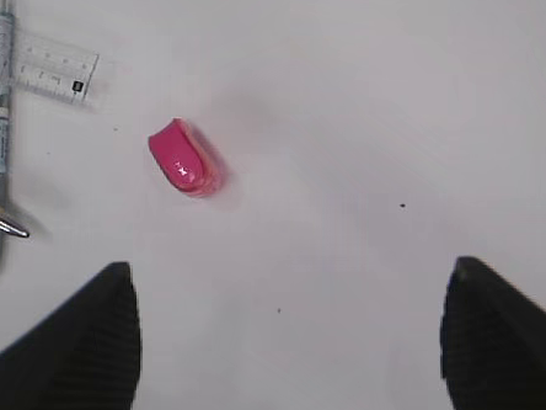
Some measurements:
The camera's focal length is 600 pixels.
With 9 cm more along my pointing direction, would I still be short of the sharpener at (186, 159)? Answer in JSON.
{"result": true}
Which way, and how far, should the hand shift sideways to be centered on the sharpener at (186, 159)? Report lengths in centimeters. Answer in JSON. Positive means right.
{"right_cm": -4.3}
